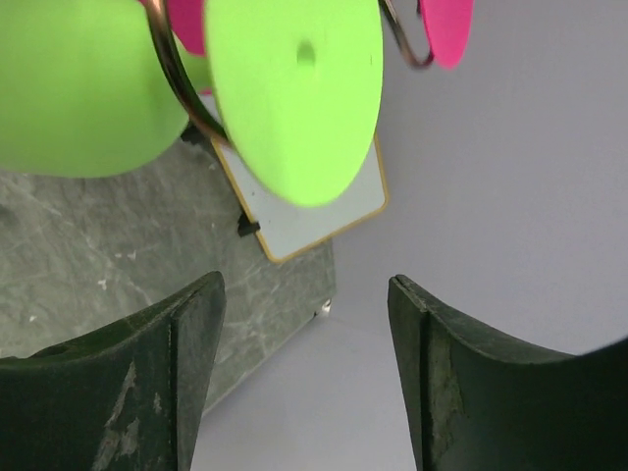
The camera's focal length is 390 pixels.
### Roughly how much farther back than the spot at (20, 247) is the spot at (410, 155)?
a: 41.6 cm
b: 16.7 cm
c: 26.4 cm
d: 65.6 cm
c

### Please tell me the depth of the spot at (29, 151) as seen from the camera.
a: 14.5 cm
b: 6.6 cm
a

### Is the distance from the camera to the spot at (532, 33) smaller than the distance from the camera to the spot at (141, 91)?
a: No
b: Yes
a

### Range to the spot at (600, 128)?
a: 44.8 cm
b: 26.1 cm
a

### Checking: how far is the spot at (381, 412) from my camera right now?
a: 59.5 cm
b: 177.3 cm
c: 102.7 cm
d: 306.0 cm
a

